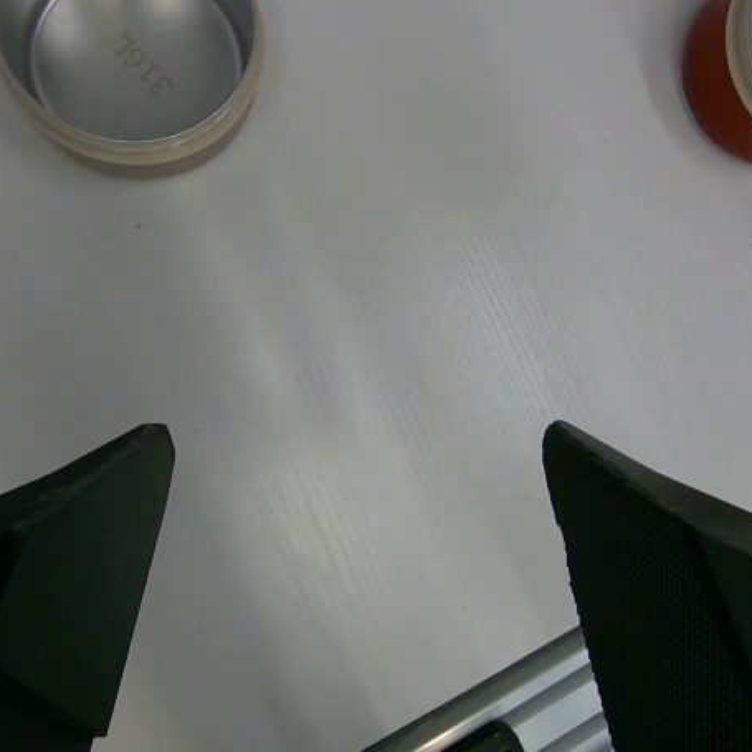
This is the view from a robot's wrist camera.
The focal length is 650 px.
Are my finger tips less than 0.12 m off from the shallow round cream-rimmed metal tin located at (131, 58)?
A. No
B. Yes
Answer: A. No
